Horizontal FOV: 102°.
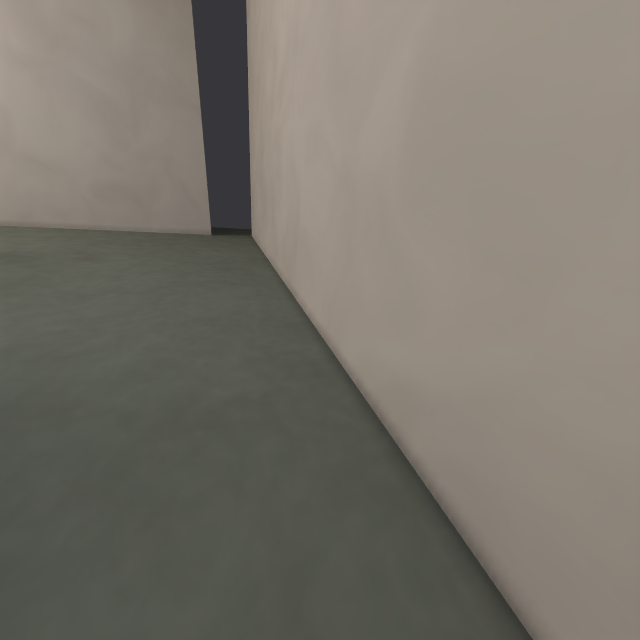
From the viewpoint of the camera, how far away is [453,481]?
14.26 inches

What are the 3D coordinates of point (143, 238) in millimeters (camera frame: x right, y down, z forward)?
(-1446, -668, 2102)

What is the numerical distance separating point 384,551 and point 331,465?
5.19 inches

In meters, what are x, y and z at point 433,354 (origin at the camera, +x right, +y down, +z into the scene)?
(0.169, 0.051, 0.383)

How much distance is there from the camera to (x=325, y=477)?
1.360 feet

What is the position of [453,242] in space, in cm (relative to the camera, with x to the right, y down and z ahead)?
(17.5, -10.2, 33.7)

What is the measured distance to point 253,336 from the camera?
31.75 inches

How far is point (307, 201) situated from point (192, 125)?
2072mm

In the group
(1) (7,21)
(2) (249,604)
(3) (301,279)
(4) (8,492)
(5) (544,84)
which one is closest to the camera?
(5) (544,84)

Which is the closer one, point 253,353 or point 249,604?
point 249,604

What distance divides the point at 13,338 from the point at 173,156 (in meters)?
2.183

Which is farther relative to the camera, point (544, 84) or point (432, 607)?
point (432, 607)

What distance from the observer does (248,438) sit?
468 mm

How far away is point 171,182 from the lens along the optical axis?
2303 mm

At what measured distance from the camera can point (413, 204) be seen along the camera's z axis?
40.2 centimetres

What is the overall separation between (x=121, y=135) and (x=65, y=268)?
153.6 centimetres

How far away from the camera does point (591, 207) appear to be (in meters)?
0.209

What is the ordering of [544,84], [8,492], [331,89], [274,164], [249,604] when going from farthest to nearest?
1. [274,164]
2. [331,89]
3. [8,492]
4. [249,604]
5. [544,84]

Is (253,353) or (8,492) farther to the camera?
(253,353)

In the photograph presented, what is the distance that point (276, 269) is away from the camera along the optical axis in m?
1.532

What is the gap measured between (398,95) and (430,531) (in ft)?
2.182

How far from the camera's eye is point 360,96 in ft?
1.734

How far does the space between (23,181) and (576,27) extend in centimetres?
320.7
